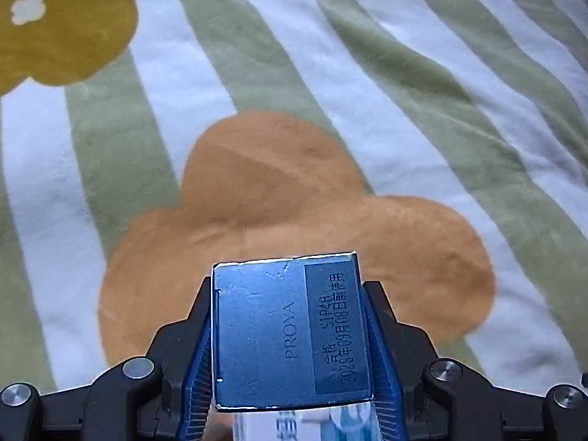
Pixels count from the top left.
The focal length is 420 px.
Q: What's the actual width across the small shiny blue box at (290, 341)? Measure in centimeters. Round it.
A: ~4 centimeters
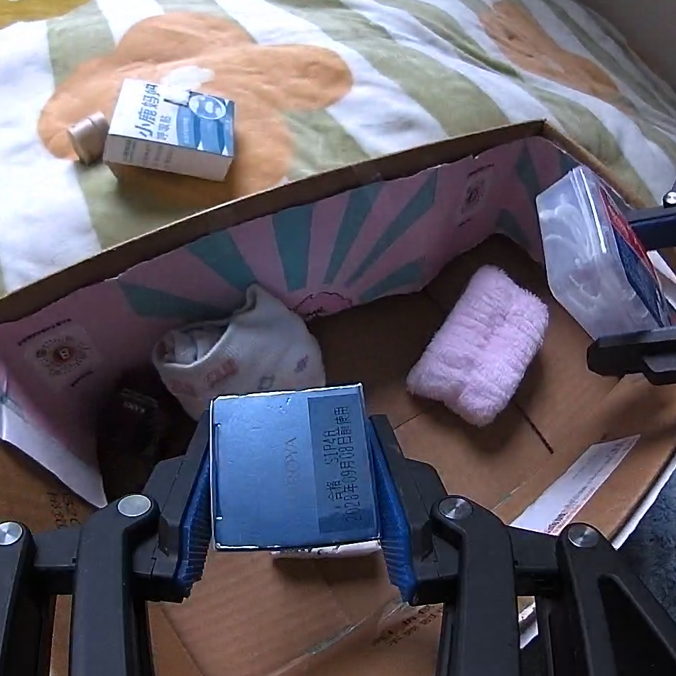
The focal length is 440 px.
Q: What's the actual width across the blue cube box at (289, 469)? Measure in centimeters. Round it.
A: ~4 centimeters
